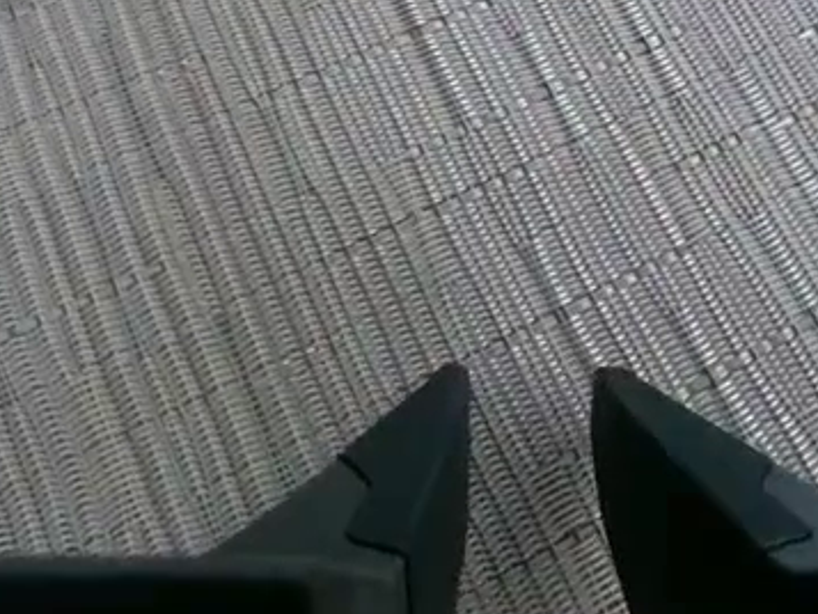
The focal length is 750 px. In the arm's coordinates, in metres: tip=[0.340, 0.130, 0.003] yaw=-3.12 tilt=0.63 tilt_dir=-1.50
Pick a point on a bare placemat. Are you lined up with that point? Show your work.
Bare placemat: pixel (670, 143)
Going straight down, the gripper lands at: (555, 414)
Gap right in the picture ≈ 0.021 m
Gap up in the picture ≈ 0.046 m
Picture right, in the arm's axes = (cos(yaw), sin(yaw)) = (cos(-3.12), sin(-3.12)) = (-1.000, -0.022)
Picture up, in the arm's axes = (-sin(yaw), cos(yaw)) = (0.022, -1.000)
Move = gap right * picture right + gap up * picture up = 0.021 * (-1.000, -0.022) + 0.046 * (0.022, -1.000) = (-0.020, -0.046) m
Target = tip + move = (0.340, 0.130) + (-0.020, -0.046) = (0.320, 0.084) m
Distance to move = sqrt((-0.020)^2 + (-0.046)^2) = 0.050 m
Lined up (within 0.02 m)? 0.050 >= 0.02, so no
